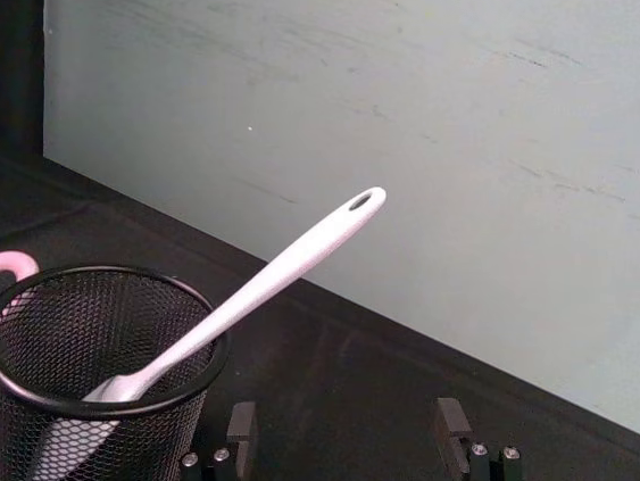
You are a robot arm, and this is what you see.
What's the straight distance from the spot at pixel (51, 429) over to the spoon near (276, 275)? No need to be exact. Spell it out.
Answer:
Ten centimetres.
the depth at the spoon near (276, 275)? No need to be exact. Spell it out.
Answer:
Nineteen centimetres.
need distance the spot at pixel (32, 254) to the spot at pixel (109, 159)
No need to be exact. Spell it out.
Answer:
Fifty-four centimetres.
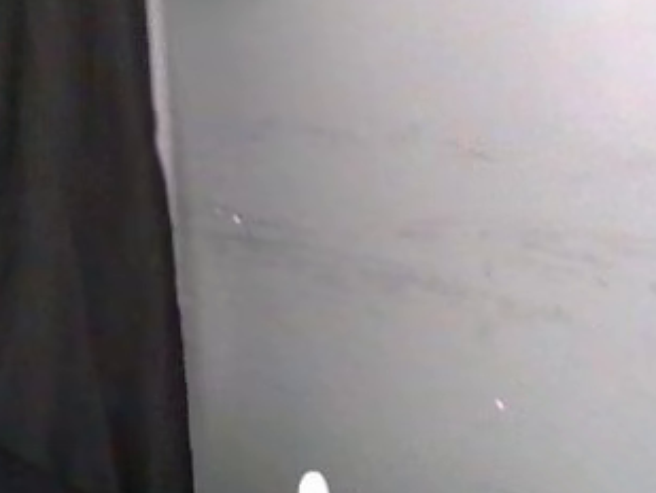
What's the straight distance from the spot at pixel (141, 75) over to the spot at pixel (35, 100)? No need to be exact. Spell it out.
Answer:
Twelve centimetres.
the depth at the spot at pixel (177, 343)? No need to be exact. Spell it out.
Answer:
One hundred one centimetres.
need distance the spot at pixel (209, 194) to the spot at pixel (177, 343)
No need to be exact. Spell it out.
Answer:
Nineteen centimetres.
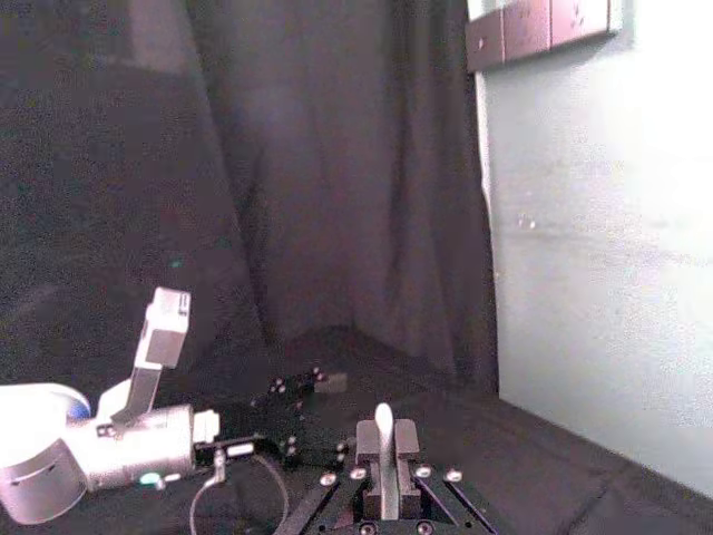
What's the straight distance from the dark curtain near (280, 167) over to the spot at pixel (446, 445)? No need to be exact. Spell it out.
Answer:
Fifty-five centimetres.
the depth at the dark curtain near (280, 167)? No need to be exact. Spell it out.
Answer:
Eighty-one centimetres.
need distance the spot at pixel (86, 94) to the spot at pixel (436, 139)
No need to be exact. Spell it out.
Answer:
Sixty centimetres.
